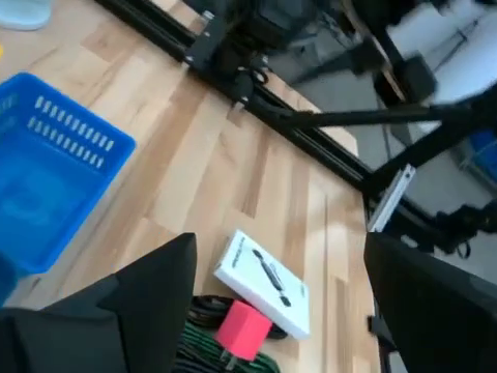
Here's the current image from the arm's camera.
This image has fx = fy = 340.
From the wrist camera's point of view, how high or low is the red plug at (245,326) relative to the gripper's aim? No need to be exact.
16 centimetres down
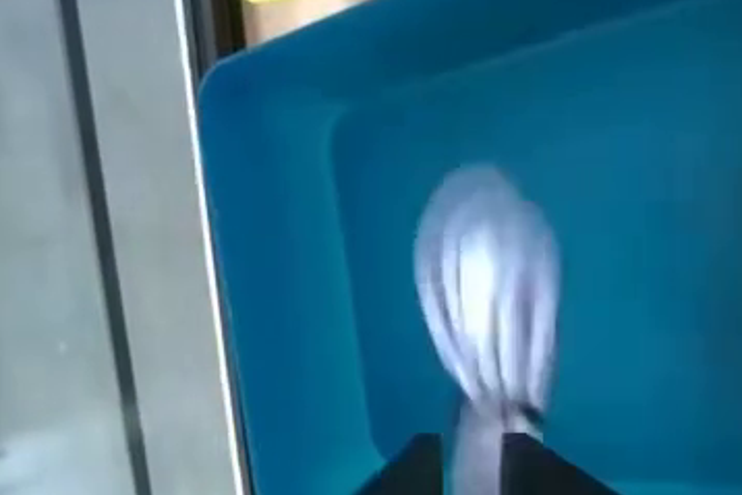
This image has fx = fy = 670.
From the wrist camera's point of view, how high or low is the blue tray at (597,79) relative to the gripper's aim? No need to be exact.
6 centimetres up
